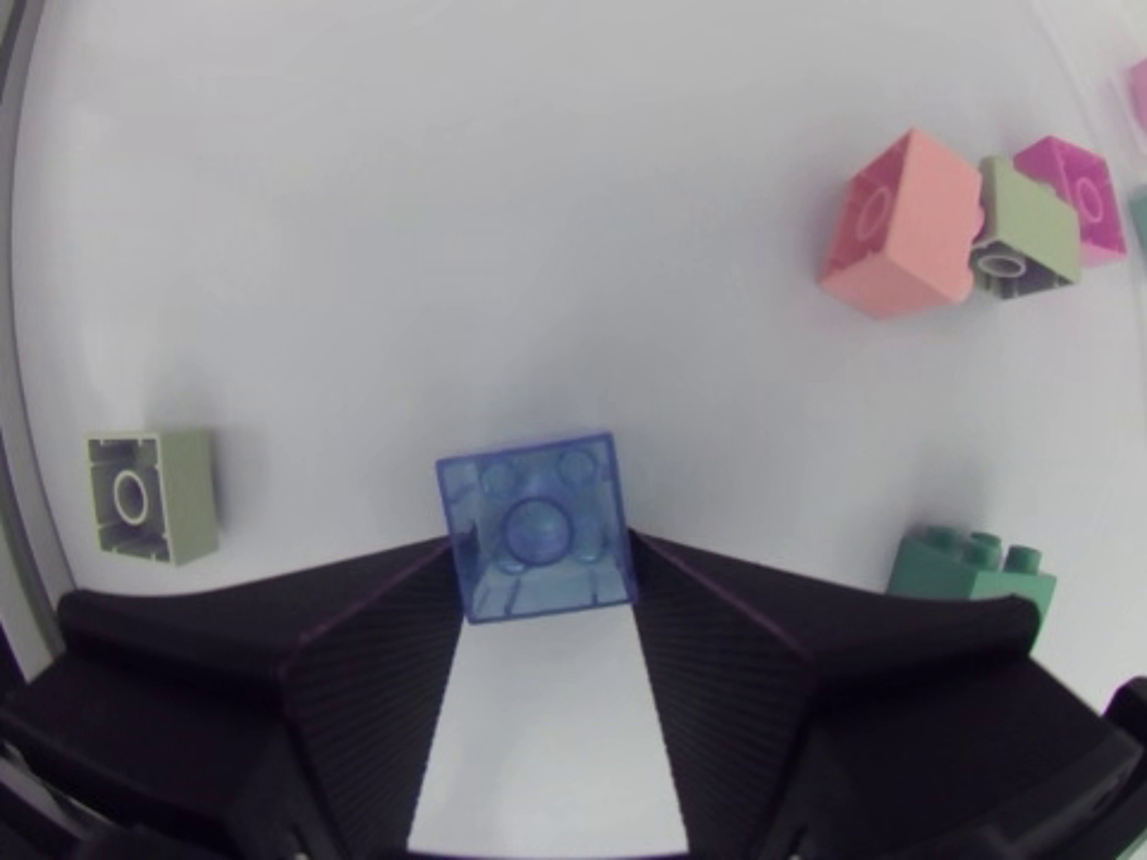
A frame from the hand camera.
### So that the arms' paths don't cross, which object should the left-hand arm in the image handle, the salmon-coloured brick at (909, 218) or the translucent blue brick at (534, 498)?
The translucent blue brick

### If the salmon-coloured brick at (909, 218) is struck on the side facing toward the translucent blue brick at (534, 498), which way does it get knocked from the camera's view, left or right?
Right

### Is the sign of range_to(the salmon-coloured brick at (909, 218)) minus range_to(the translucent blue brick at (534, 498)) negative or positive?
Negative

